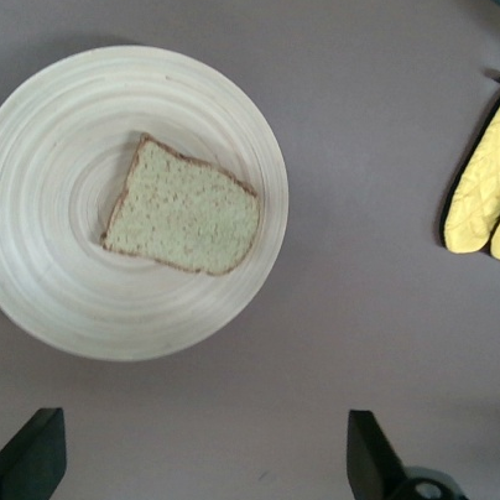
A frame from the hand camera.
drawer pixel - Drawer not visible.
the toast from gripper fingertips - 13 in.
the plate at pixel (35, 152) distance from fingertips - 13 in.
